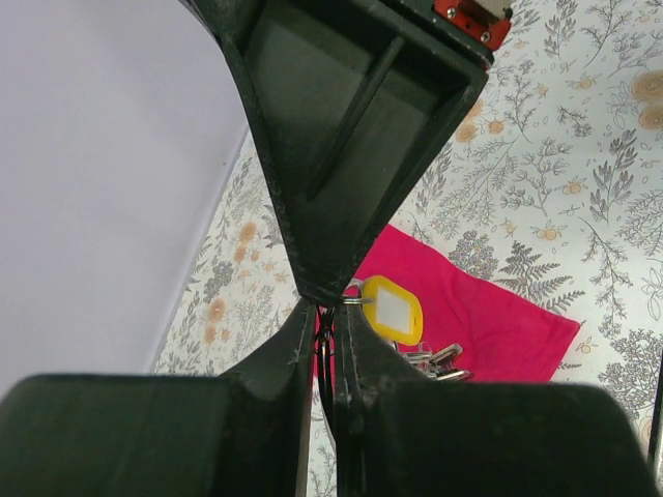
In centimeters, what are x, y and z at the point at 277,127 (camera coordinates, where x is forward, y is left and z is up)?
(10.7, 1.5, 3.4)

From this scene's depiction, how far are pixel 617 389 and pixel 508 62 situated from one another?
425 millimetres

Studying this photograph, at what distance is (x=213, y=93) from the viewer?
795 millimetres

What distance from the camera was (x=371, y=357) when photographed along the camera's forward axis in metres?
0.09

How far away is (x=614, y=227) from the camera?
405 mm

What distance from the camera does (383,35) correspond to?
0.10 metres

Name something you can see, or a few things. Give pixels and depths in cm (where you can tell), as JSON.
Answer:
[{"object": "thin silver keyring", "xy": [354, 300]}, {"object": "yellow tag", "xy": [394, 309], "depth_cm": 16.3}]

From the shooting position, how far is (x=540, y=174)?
1.528ft

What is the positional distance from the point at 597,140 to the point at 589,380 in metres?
0.26

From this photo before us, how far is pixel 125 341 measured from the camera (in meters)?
0.72

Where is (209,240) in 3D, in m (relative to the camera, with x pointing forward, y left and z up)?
(0.772, 0.238, 0.026)

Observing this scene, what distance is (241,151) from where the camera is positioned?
817mm

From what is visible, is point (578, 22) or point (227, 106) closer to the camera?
point (578, 22)

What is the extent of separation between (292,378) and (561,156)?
1.608ft

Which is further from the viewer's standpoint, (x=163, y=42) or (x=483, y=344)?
(x=163, y=42)

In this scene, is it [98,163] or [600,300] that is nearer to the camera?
[600,300]

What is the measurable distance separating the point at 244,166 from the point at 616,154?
0.61 metres

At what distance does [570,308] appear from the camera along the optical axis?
40.2 cm
